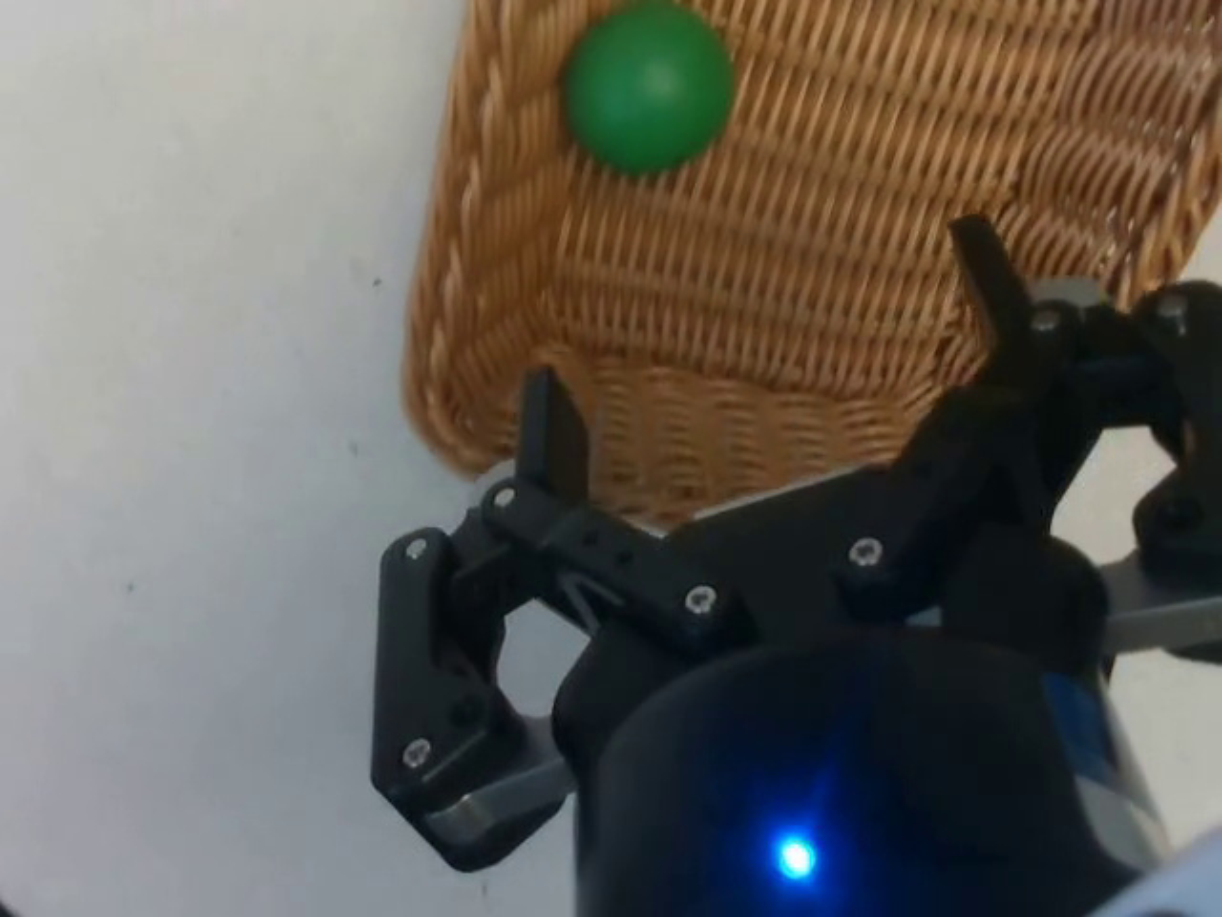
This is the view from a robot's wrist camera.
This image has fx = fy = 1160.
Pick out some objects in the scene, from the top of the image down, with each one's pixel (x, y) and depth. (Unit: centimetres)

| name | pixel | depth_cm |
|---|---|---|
| green ball | [650, 86] | 30.0 |
| brown wicker basket | [772, 308] | 35.9 |

